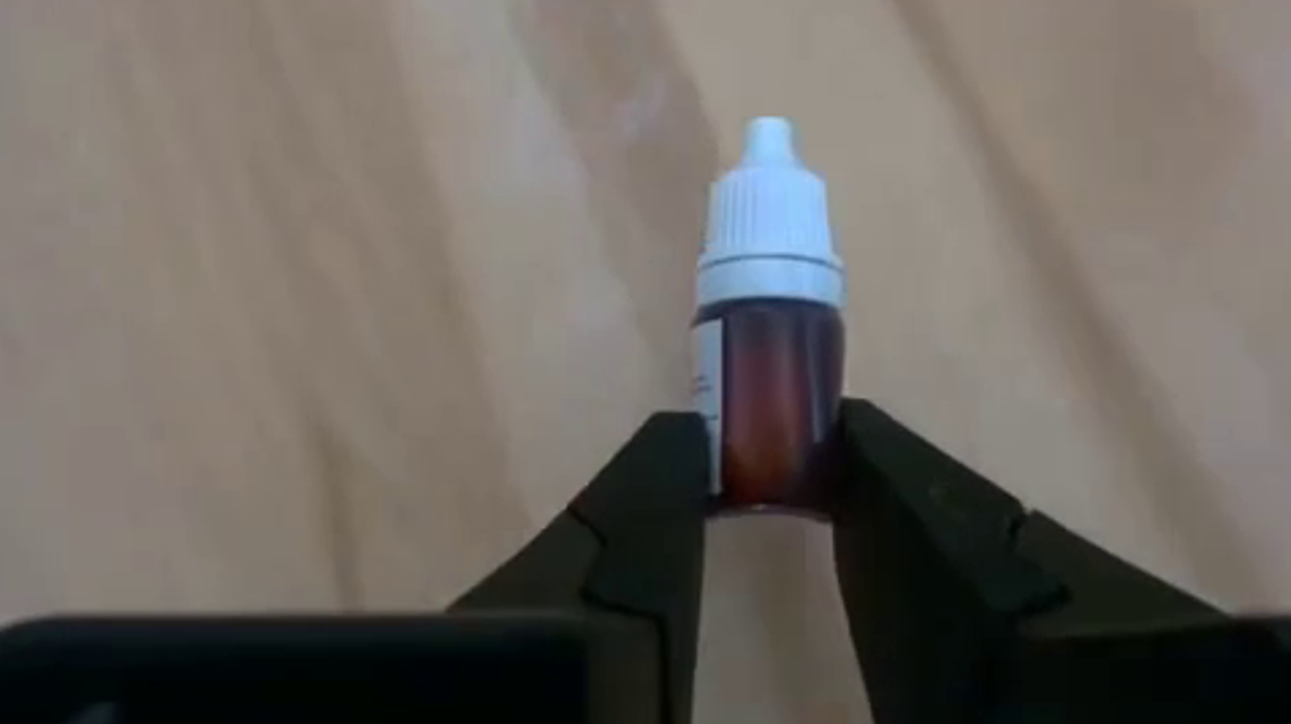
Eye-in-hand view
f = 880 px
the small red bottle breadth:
1.6 centimetres
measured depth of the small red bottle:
9.5 centimetres
